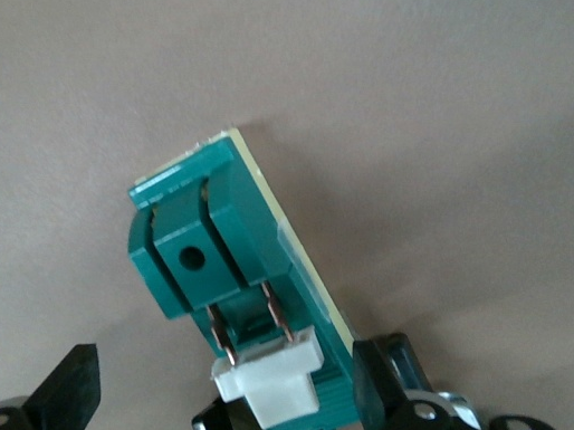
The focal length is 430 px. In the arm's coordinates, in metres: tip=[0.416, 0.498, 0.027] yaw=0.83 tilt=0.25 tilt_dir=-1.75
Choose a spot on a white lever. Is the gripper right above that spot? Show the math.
White lever: at (271, 381)
Going straight down, the gripper lands at: (226, 350)
Gap right in the image ~ 0.019 m
Gap up in the image ~ -0.003 m
Image right, in the arm's axes = (cos(yaw), sin(yaw)) = (cos(0.83), sin(0.83)) = (0.675, 0.738)
Image up, in the arm's axes = (-sin(yaw), cos(yaw)) = (-0.738, 0.675)
Move = gap right * image right + gap up * image up = 0.019 * (0.675, 0.738) + (-0.003) * (-0.738, 0.675) = (0.015, 0.012) m
Target = tip + move = (0.416, 0.498) + (0.015, 0.012) = (0.431, 0.510) m
Distance to move = sqrt(0.015**2 + 0.012**2) = 0.019 m
Lined up (within 0.02 m)? 0.019 < 0.02, so yes
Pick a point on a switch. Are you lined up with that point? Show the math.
Switch: at (231, 270)
Going straight down, the gripper lands at: (226, 350)
Gap right in the image ~ 0.007 m
Gap up in the image ~ 0.041 m
Image right, in the arm's axes = (cos(yaw), sin(yaw)) = (cos(0.83), sin(0.83)) = (0.675, 0.738)
Image up, in the arm's axes = (-sin(yaw), cos(yaw)) = (-0.738, 0.675)
Move = gap right * image right + gap up * image up = 0.007 * (0.675, 0.738) + 0.041 * (-0.738, 0.675) = (-0.026, 0.033) m
Target = tip + move = (0.416, 0.498) + (-0.026, 0.033) = (0.390, 0.531) m
Distance to move = sqrt((-0.026)**2 + 0.033**2) = 0.042 m
Lined up (within 0.02 m)? 0.042 >= 0.02, so no
